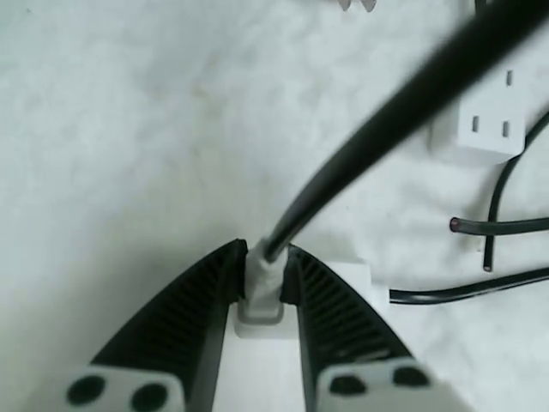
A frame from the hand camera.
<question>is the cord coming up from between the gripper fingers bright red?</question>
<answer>no, it's black</answer>
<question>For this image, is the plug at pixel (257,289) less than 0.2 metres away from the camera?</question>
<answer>yep</answer>
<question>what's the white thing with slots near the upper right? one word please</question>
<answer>outlet</answer>
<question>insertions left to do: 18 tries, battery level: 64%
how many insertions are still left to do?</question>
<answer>there are 18 tries left to do.</answer>
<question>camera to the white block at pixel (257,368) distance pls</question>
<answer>about 0.139 metres</answer>
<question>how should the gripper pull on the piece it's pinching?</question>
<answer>grip it firmly by its solid body and pull straight, rather than tugging on the cord.</answer>
